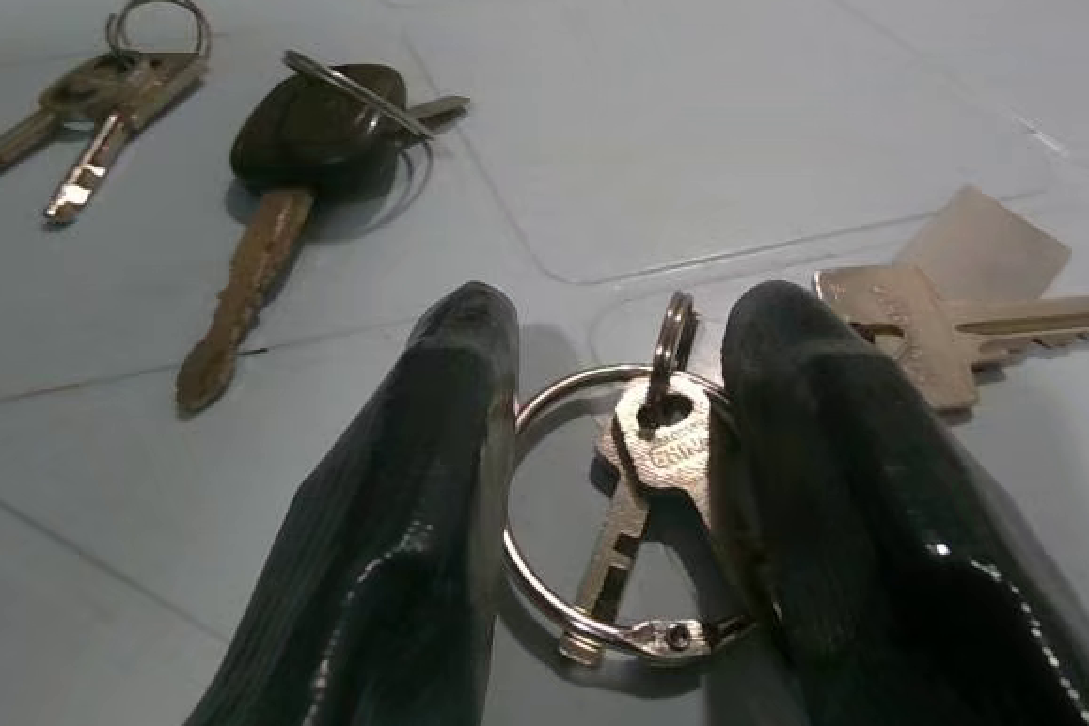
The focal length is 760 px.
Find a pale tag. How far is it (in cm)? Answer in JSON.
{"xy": [984, 247], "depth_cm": 13.1}
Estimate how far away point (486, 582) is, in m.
0.08
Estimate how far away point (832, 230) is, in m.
0.13
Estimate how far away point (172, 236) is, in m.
0.13
